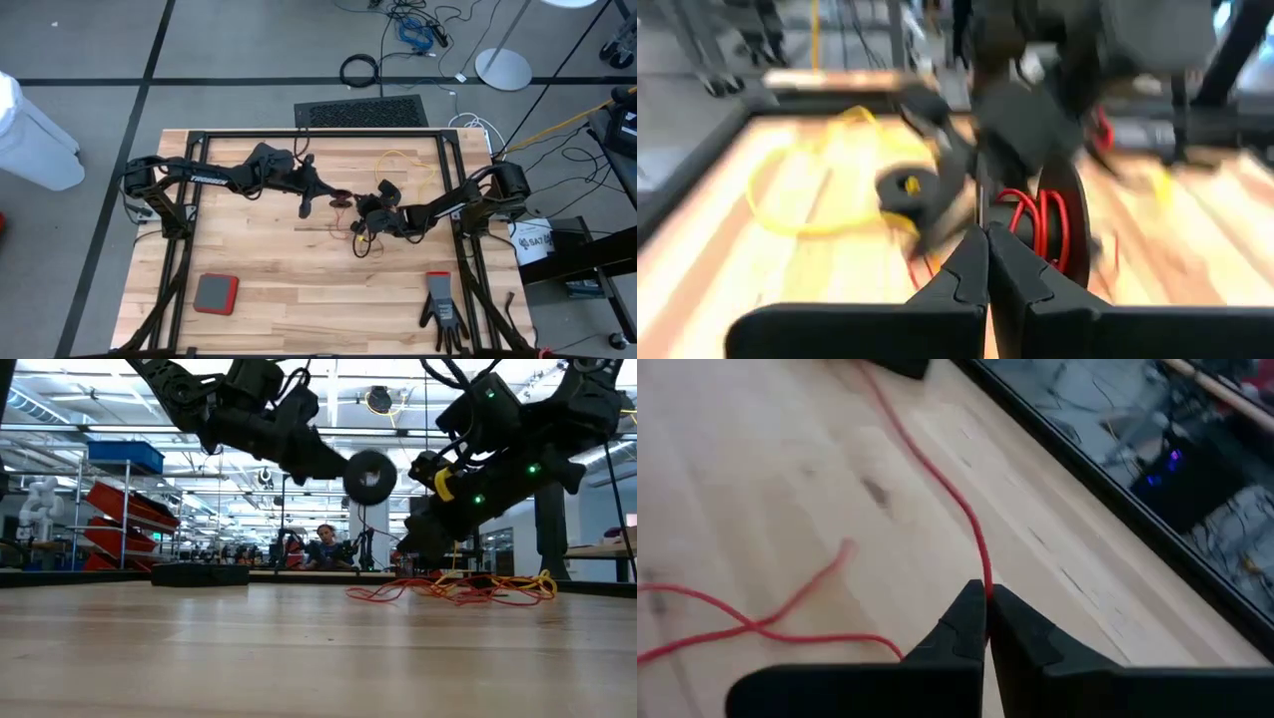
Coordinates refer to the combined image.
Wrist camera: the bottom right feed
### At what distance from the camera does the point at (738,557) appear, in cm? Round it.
15 centimeters

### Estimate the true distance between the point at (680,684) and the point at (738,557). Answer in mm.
57 millimeters

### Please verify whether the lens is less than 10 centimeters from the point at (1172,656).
nope

